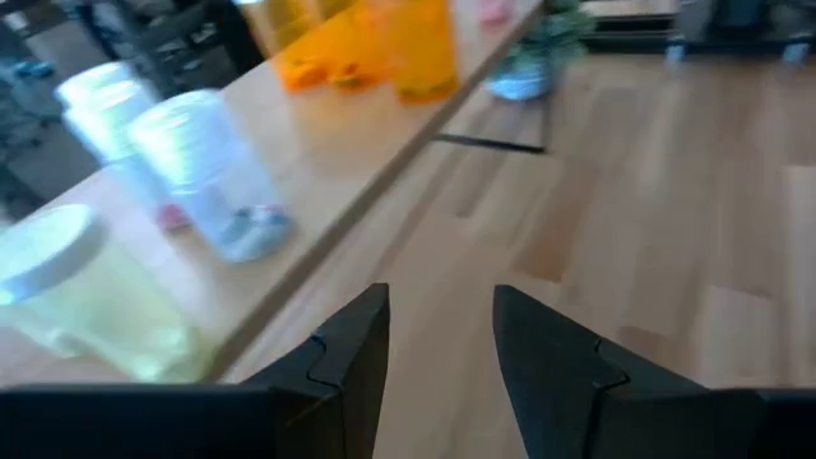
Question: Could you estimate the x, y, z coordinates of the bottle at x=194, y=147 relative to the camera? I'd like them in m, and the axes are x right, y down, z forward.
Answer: -0.072, -0.029, 0.137

